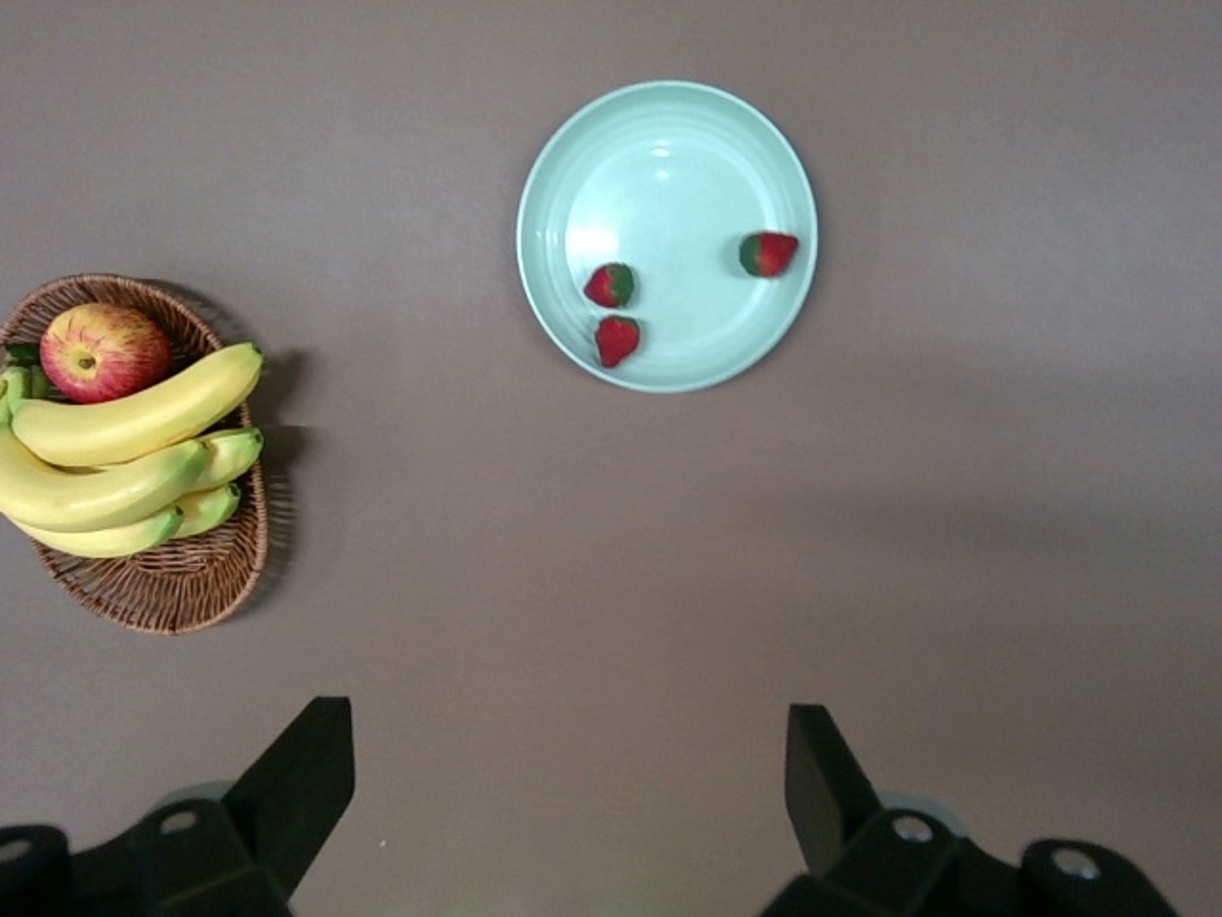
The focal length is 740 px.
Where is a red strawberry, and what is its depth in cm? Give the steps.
Location: (766, 253)
Opposite edges: (739, 254), (793, 254)
Apparent size = 793 − 739 = 54 px
Real size ≈ 3.4 cm
Depth = focal length × real size ÷ apparent size = 740 × 3.4 ÷ 54 = 46.6 cm
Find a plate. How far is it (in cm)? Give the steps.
Location: (655, 180)
Opposite edges: (668, 81), (668, 390)
Apparent size = 390 − 81 = 309 px
Real size ≈ 19.8 cm
Depth = focal length × real size ÷ apparent size = 740 × 19.8 ÷ 309 = 47.4 cm
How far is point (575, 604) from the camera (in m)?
0.58
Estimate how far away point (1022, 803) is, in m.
0.58
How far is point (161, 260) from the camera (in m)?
0.55
